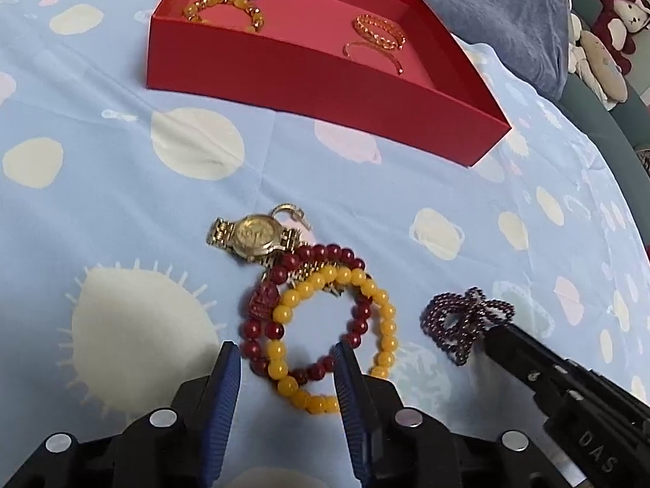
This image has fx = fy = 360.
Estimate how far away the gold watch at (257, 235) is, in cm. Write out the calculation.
True size ≈ 2.3 cm
Edges: (253, 214), (264, 264)
Size in pixels = √((264 - 253)² + (264 - 214)²) = 51 px
Distance = focal length × true size / size in pixels = 360 × 2.3 / 51 = 16.2 cm
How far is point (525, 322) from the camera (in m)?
0.20
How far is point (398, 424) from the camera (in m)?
0.07
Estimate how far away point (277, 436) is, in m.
0.12
